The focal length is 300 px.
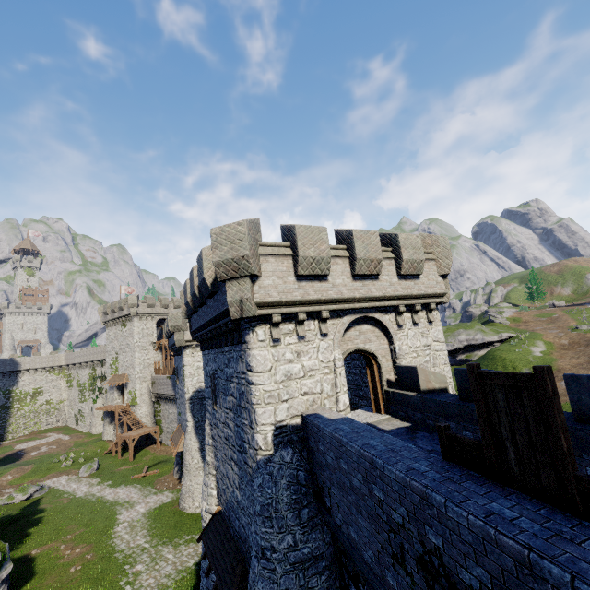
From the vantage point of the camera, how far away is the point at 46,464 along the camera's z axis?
40.8 metres

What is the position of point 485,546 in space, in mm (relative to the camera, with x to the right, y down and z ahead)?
(2250, 2969, 3486)

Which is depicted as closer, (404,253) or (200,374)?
(404,253)

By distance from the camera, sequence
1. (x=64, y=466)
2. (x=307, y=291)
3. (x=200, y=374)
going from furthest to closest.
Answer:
(x=64, y=466) → (x=200, y=374) → (x=307, y=291)

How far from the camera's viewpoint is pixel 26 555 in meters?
21.7

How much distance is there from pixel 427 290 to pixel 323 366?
21.0 feet

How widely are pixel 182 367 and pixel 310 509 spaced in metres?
22.4

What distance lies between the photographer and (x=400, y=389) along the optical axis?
1173cm

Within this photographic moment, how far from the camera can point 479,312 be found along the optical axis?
7362 centimetres

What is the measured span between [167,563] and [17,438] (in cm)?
6007

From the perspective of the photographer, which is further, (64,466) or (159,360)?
(159,360)

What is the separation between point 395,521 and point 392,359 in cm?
810

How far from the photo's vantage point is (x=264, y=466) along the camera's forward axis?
9.48m

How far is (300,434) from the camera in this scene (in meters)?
10.1

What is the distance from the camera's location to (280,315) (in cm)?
1023

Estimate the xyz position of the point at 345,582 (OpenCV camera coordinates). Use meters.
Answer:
(1.50, 8.59, 8.82)

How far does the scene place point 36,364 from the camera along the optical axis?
63.2 meters

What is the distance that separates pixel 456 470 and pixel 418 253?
996 cm

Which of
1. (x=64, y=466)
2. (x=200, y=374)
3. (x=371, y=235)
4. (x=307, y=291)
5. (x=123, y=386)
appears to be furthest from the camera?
(x=123, y=386)

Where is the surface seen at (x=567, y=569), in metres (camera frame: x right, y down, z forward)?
(2.53, 2.54, 2.74)

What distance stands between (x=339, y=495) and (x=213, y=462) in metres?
11.1

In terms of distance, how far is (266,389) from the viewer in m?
9.88

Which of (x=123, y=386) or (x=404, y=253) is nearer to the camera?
(x=404, y=253)
